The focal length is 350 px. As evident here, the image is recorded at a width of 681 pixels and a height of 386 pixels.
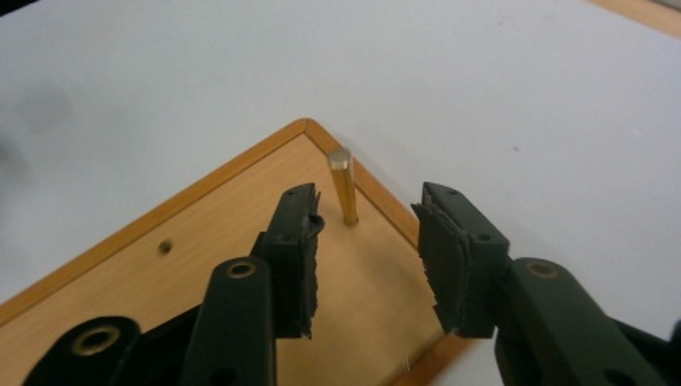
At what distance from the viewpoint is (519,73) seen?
0.204 m

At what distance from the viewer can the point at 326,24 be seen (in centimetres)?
23.9

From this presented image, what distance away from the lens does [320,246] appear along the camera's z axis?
0.160m

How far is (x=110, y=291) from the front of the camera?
0.158 m

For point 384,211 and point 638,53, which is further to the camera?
point 638,53

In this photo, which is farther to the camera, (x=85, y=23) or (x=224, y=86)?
(x=85, y=23)

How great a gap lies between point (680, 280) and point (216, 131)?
22.8 cm

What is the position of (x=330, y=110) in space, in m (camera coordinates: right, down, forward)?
(-0.006, -0.047, 0.201)

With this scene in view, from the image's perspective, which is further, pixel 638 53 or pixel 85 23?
pixel 85 23

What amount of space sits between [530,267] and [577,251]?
10.4cm

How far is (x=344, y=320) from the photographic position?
0.144 metres

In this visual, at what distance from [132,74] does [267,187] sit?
0.444 feet

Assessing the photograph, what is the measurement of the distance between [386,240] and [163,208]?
0.371 ft

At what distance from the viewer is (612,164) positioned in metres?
0.169

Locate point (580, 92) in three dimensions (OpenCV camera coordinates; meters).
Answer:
(0.134, -0.056, 0.193)

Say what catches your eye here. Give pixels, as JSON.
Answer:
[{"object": "thin peg", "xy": [346, 187]}]

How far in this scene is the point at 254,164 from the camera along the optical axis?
0.610 ft

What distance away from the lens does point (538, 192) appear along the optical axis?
0.542 feet
